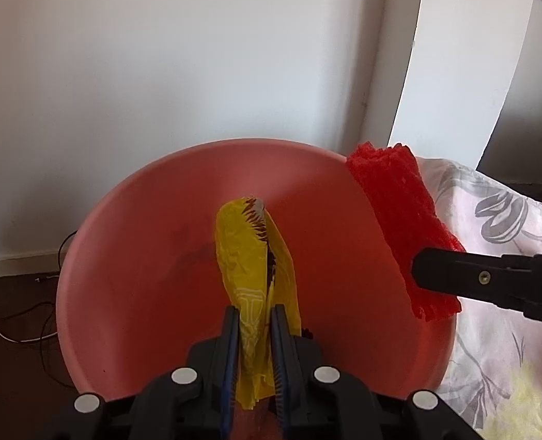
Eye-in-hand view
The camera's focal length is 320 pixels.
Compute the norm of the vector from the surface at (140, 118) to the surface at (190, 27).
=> 0.188 meters.
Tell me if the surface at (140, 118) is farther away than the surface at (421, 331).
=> Yes.
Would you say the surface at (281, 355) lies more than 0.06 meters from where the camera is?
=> Yes.
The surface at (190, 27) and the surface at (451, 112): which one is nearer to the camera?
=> The surface at (190, 27).
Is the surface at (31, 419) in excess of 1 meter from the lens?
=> No.
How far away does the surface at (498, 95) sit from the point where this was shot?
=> 0.480 meters.
